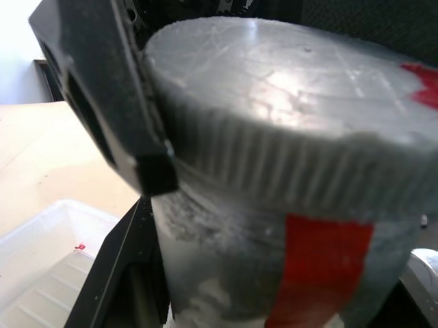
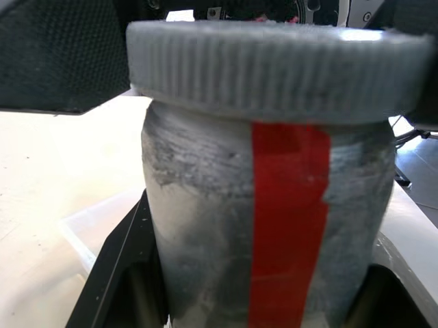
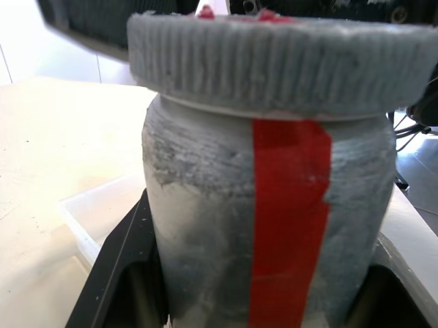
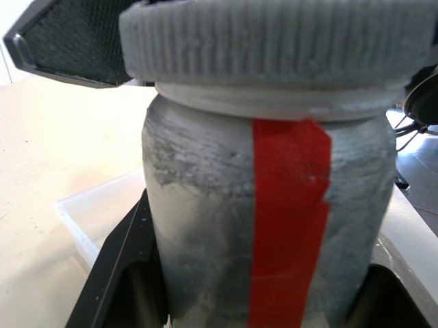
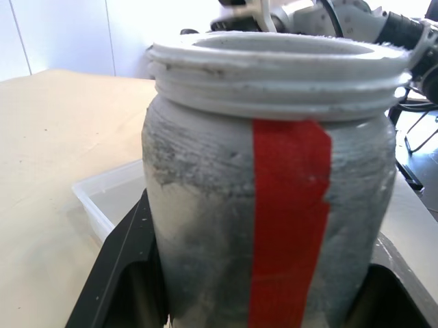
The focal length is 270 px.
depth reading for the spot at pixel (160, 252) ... 61 millimeters
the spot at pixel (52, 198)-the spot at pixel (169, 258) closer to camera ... the spot at pixel (169, 258)
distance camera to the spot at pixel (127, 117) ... 407 millimeters
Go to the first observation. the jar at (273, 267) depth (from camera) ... 59 millimeters
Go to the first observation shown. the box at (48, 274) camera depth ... 200 millimeters
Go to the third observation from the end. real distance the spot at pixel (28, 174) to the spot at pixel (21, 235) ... 98 millimeters
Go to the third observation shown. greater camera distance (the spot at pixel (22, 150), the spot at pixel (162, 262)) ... the spot at pixel (22, 150)
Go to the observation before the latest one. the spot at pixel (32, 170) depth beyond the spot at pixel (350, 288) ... 227 millimeters
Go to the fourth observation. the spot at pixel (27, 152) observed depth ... 322 millimeters
